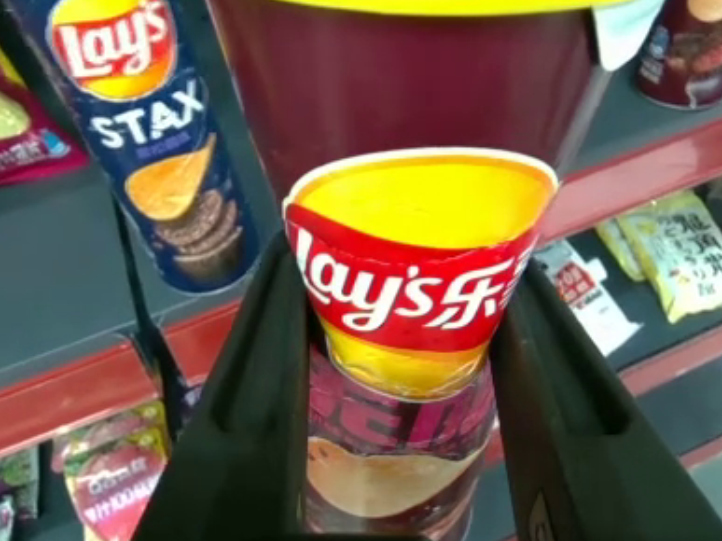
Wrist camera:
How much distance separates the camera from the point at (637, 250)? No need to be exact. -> 83 centimetres
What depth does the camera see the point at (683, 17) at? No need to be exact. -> 38 centimetres
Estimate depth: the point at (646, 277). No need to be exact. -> 82 centimetres
